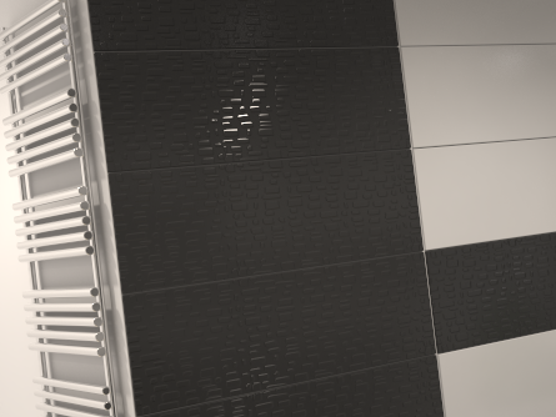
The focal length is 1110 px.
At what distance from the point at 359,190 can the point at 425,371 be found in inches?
20.5

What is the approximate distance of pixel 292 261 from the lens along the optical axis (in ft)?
9.09

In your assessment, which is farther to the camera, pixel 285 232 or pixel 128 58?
pixel 285 232

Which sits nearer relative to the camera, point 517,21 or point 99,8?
point 99,8

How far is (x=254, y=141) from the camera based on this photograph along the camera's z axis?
274 cm

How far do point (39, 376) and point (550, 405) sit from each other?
57.2 inches

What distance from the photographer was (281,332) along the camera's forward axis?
2737 mm

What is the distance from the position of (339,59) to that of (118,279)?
2.77 ft

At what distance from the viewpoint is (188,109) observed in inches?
104

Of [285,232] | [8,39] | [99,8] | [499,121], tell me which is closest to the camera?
[99,8]

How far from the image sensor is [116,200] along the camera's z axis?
2.53 m

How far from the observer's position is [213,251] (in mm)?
2653

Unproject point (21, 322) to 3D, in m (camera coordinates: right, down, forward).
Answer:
(-0.72, 0.32, 3.12)

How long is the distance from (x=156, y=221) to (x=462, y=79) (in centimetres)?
104

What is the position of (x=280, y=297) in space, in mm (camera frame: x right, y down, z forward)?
(6, 221, 2743)

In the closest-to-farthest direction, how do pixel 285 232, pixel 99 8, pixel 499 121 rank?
pixel 99 8
pixel 285 232
pixel 499 121

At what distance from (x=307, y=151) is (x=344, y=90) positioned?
0.21 m

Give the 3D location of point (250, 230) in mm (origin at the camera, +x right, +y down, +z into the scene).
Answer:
(-67, 54, 2712)

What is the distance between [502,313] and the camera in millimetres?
3127

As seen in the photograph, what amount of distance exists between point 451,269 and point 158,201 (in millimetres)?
902

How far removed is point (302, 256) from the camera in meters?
2.79

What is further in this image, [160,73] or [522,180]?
[522,180]

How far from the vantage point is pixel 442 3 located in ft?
10.2
